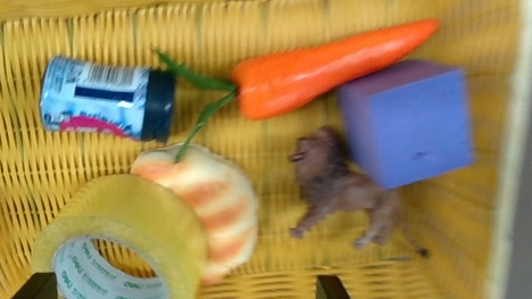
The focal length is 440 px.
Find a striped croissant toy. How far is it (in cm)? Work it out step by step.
Position in the image: (208, 204)
Opposite edges: (171, 147), (245, 261)
Size in the image = sqrt((245 - 171)^2 + (261 - 147)^2) = 136 px
True size ≈ 9.8 cm
Distance = focal length * true size / size in the image = 440 * 9.8 / 136 = 31.7 cm
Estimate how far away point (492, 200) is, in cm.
27.8
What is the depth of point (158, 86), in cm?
27.2
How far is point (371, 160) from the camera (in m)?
0.277
